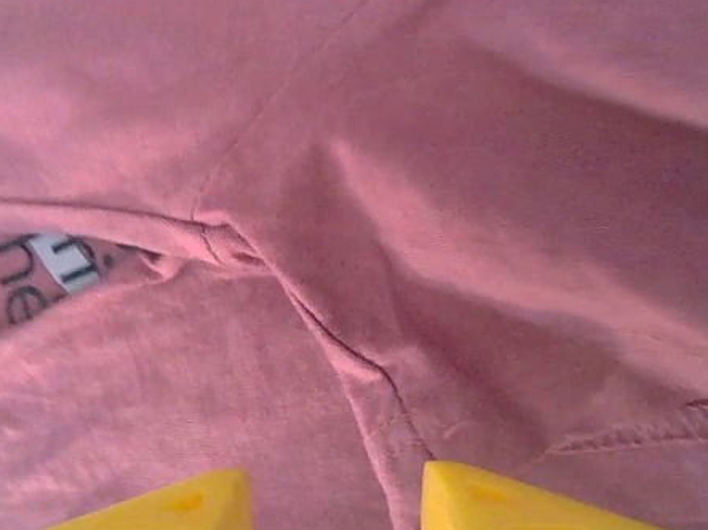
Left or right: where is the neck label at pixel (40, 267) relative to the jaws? Left
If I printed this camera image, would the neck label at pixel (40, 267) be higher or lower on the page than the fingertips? Higher
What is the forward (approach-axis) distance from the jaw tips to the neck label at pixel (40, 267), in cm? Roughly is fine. About 8 cm
